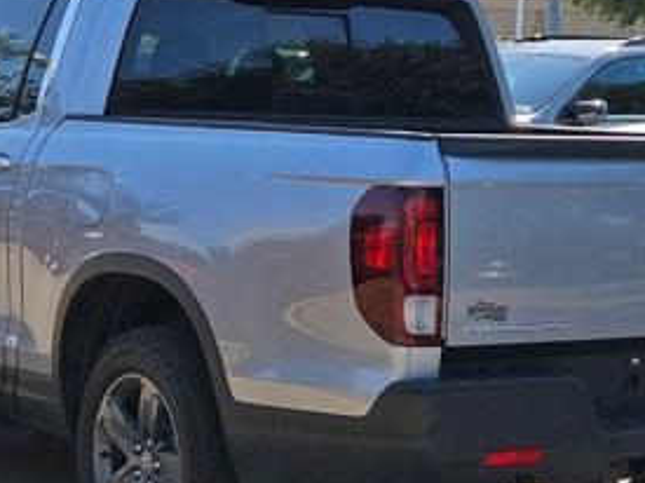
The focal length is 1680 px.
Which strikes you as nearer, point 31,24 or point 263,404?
point 263,404

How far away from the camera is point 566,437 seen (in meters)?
4.42

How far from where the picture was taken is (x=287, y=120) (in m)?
5.86

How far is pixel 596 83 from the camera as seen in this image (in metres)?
12.2

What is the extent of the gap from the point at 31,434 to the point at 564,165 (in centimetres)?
227

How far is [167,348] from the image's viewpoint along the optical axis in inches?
195

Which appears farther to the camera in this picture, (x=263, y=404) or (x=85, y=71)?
(x=85, y=71)

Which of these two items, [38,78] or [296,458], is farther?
[38,78]

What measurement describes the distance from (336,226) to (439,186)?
11.7 inches

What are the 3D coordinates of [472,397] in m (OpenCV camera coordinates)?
(0.38, 0.40, 4.27)

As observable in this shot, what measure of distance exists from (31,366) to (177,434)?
2.95ft

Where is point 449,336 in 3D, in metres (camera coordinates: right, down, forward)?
(0.33, 0.24, 4.31)

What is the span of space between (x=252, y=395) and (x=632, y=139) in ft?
4.16

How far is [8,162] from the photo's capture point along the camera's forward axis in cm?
566

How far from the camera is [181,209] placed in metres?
4.83

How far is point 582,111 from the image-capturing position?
1103 centimetres

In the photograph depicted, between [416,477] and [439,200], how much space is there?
714 millimetres

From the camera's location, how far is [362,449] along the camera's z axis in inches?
172

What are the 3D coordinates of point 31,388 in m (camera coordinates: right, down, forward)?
(-0.97, 0.49, 5.61)

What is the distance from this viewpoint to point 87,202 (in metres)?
5.22

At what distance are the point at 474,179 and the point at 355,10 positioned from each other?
1.99 meters
